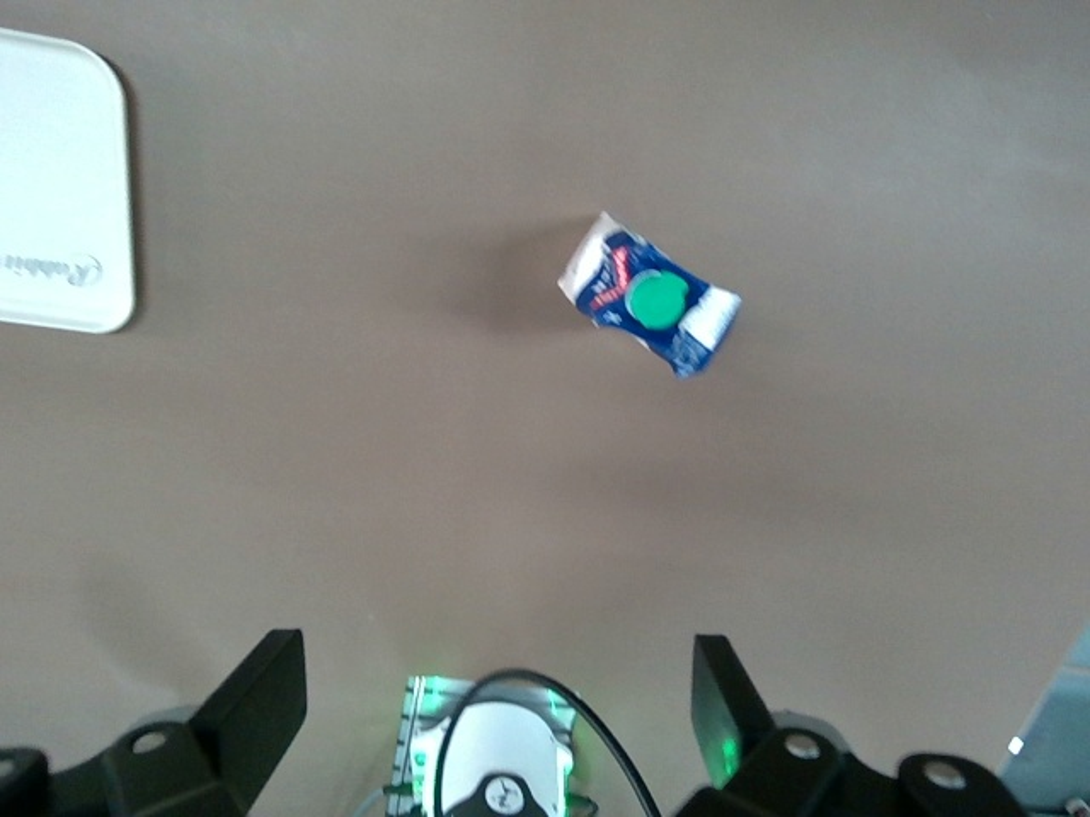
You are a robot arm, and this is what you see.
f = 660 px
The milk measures 5.0 cm across.
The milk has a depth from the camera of 40.2 cm.
